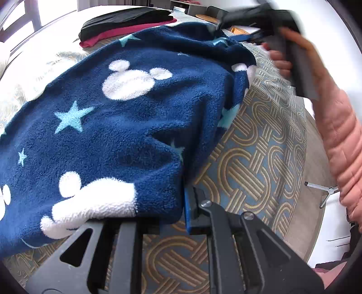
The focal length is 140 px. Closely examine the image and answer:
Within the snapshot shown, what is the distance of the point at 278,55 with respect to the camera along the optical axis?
0.143m

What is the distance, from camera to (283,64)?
5.72 inches

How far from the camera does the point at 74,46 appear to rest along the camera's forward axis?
0.908 ft

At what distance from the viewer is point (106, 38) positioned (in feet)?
0.926
